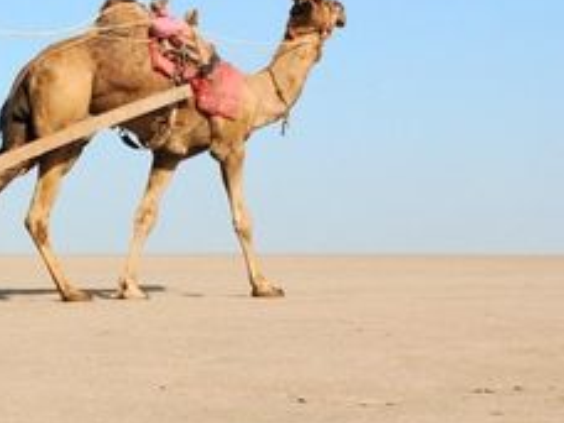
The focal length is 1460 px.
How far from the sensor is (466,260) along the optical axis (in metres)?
28.9

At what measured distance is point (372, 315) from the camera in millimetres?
10084

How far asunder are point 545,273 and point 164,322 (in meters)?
11.1

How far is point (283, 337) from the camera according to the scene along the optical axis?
8193mm

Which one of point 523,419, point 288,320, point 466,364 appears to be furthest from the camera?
point 288,320

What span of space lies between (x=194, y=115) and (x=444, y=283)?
456 cm

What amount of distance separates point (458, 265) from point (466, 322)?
15.0 m

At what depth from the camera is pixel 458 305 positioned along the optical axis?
11312mm

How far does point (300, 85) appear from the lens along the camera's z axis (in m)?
13.0

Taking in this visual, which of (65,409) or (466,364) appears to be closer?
(65,409)

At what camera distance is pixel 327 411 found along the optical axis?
5.44 metres

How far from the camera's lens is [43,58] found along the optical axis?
1144 centimetres

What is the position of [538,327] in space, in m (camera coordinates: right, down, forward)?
(1.53, 0.71, 9.08)

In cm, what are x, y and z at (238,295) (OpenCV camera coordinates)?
(-37, 73, 1269)

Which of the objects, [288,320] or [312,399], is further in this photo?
[288,320]

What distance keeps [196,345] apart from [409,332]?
149 centimetres

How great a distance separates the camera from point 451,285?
15039 millimetres

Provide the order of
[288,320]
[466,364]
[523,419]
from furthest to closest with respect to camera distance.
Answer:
[288,320] → [466,364] → [523,419]

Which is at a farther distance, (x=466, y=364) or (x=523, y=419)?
(x=466, y=364)

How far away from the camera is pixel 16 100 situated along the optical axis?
11568mm

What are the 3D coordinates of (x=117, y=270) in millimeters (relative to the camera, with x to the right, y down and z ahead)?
(-2359, 852, 20925)

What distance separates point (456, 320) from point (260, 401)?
4.19m

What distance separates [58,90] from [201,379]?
17.9 ft
